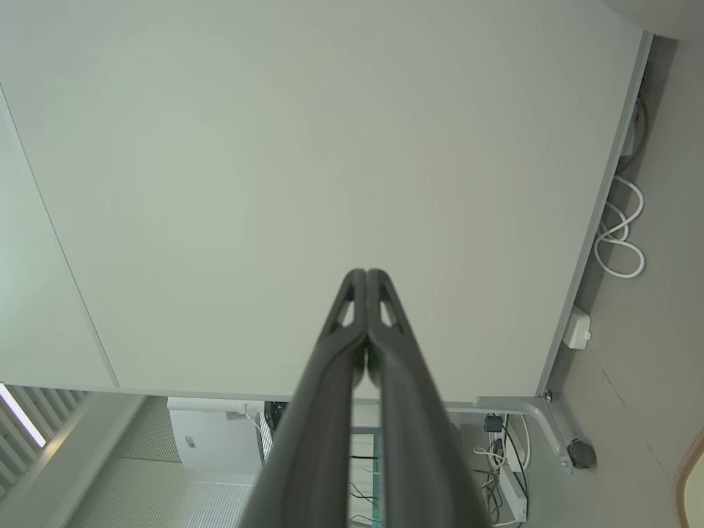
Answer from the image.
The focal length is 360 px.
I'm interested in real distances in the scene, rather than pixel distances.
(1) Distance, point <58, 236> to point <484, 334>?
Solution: 102 cm.
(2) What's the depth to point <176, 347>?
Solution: 97 cm.
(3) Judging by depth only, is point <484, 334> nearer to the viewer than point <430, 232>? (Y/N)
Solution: N.
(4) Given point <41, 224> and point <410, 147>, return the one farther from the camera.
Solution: Point <41, 224>.
